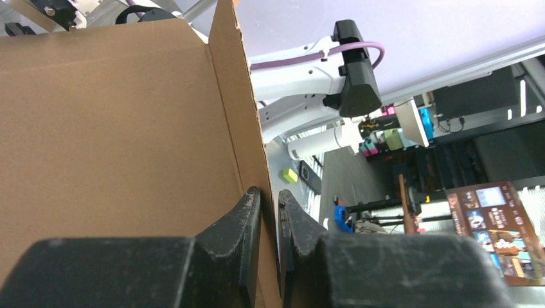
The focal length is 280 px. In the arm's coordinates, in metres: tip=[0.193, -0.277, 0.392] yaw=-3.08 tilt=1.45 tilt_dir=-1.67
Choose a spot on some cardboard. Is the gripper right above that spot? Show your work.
Cardboard: at (133, 160)
Spot straight below the gripper: (186, 211)
Error right in the image ≈ -0.032 m
Error up in the image ≈ 0.032 m
Image right, in the arm's axes = (cos(yaw), sin(yaw)) = (cos(-3.08), sin(-3.08)) = (-0.998, -0.062)
Image up, in the arm's axes = (-sin(yaw), cos(yaw)) = (0.062, -0.998)
Move = error right × image right + error up × image up = -0.032 × (-0.998, -0.062) + 0.032 × (0.062, -0.998) = (0.034, -0.030) m
New position = tip + move = (0.193, -0.277) + (0.034, -0.030) = (0.227, -0.307) m
Length of the move = √(0.034² + (-0.030)²) = 0.045 m
Lined up (within 0.02 m)? 0.045 ≥ 0.02, so no
